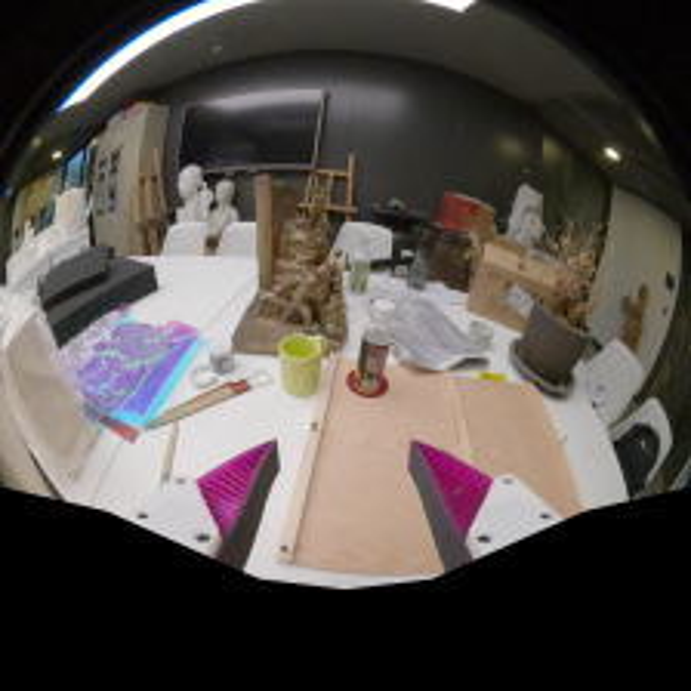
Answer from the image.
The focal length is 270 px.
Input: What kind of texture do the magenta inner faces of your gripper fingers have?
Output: Ribbed, with parallel ridges
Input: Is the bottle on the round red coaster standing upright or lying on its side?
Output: Standing upright
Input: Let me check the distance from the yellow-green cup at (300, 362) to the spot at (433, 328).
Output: 47.6 centimeters
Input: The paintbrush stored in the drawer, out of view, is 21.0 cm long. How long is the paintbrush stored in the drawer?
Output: The paintbrush in the drawer is 21.0 cm long.
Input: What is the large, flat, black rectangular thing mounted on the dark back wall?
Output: A TV screen
